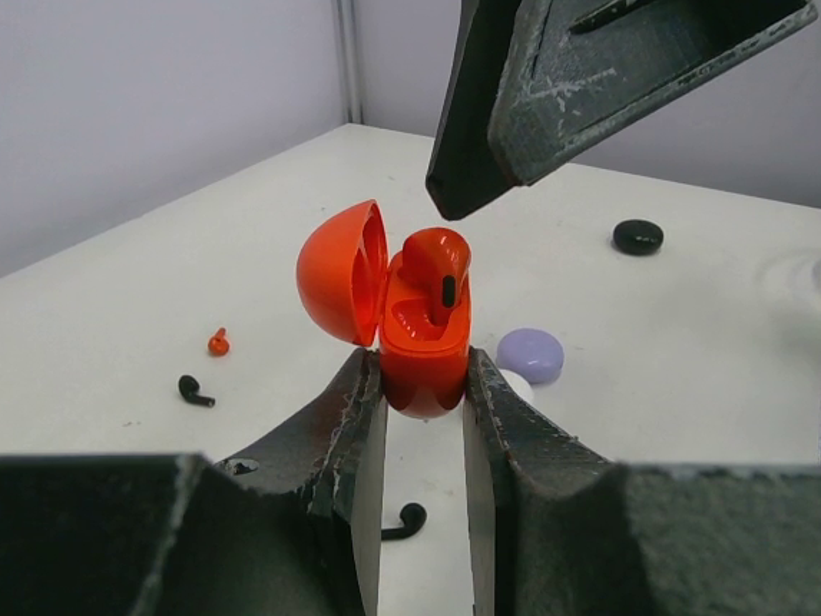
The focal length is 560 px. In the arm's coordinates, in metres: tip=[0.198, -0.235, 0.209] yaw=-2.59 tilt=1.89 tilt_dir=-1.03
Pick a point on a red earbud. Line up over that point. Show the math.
Red earbud: at (436, 252)
Where the gripper would land: (426, 362)
Gap right in the picture: about 0.003 m
Gap up in the picture: about 0.002 m
Picture right, in the arm's axes = (cos(yaw), sin(yaw)) = (cos(-2.59), sin(-2.59)) = (-0.852, -0.524)
Picture up, in the arm's axes = (-sin(yaw), cos(yaw)) = (0.524, -0.852)
Move = gap right * picture right + gap up * picture up = 0.003 * (-0.852, -0.524) + 0.002 * (0.524, -0.852) = (-0.002, -0.003) m
Goal = tip + move = (0.198, -0.235) + (-0.002, -0.003) = (0.196, -0.238) m
Distance to move = sqrt((-0.002)^2 + (-0.003)^2) = 0.004 m
Already lined up (within 0.02 m)? 0.004 < 0.02, so yes
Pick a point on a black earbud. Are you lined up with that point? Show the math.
Black earbud: at (414, 515)
Where the gripper would land: (426, 362)
Gap right in the picture: about -0.014 m
Gap up in the picture: about 0.086 m, ignoring height (the point only appears below the landing spot because of the viewpoint)
Picture right, in the arm's axes = (cos(yaw), sin(yaw)) = (cos(-2.59), sin(-2.59)) = (-0.852, -0.524)
Picture up, in the arm's axes = (-sin(yaw), cos(yaw)) = (0.524, -0.852)
Move = gap right * picture right + gap up * picture up = -0.014 * (-0.852, -0.524) + 0.086 * (0.524, -0.852) = (0.057, -0.066) m
Goal = tip + move = (0.198, -0.235) + (0.057, -0.066) = (0.255, -0.301) m
Distance to move = sqrt(0.057^2 + (-0.066)^2) = 0.087 m
Lined up (within 0.02 m)? 0.087 >= 0.02, so no
